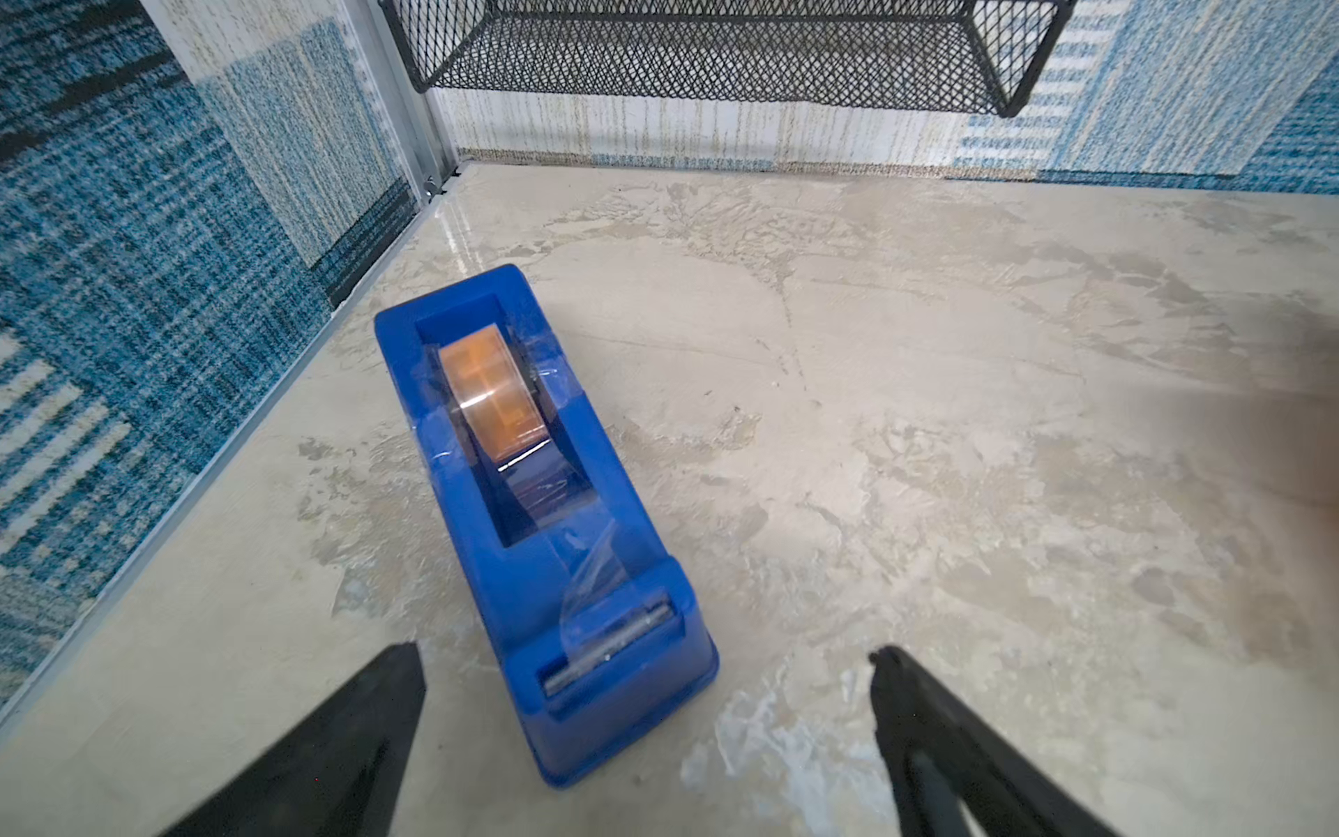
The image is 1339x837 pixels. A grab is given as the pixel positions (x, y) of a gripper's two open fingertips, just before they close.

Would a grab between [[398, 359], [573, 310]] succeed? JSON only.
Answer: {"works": false, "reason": "off_balance"}

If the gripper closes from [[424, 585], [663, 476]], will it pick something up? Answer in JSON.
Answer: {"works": true}

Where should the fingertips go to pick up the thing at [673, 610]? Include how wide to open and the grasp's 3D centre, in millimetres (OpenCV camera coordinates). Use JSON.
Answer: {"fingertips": [[402, 522], [624, 409]], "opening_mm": 76, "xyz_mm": [-40, 17, 151]}

